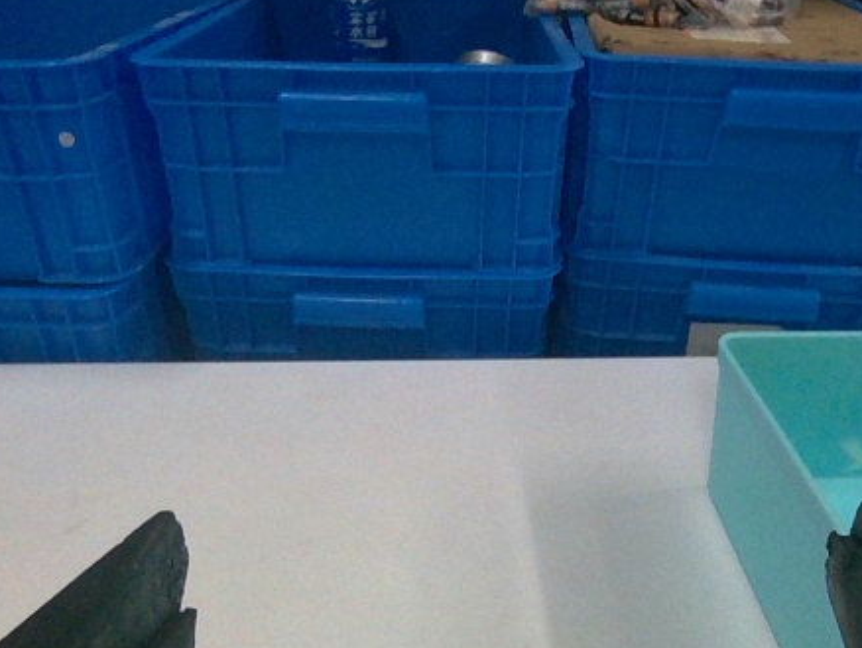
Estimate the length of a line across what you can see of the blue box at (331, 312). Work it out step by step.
Actual size ≈ 29.1 cm
Edges: (187, 311), (545, 314)
Size in pixels = √((545 − 187)² + (314 − 311)²) = 358 px
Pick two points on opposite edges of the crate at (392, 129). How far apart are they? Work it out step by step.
Actual size ≈ 29.0 cm
Edges: (160, 129), (565, 129)
Size in pixels = 565 − 160 = 405 px
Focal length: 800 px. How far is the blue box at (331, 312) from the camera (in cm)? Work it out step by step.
Distance = focal length × actual size / size in pixels = 800 × 29.1 / 358 = 65.0 cm
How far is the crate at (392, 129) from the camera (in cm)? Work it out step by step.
Distance = focal length × actual size / size in pixels = 800 × 29.0 / 405 = 57.3 cm
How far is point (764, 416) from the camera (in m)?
0.372
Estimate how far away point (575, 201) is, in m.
0.650
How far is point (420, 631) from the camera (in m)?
0.388
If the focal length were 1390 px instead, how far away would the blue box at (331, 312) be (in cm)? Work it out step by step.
Distance = focal length × actual size / size in pixels = 1390 × 29.1 / 358 = 113.0 cm
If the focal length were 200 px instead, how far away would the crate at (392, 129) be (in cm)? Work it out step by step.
Distance = focal length × actual size / size in pixels = 200 × 29.0 / 405 = 14.3 cm
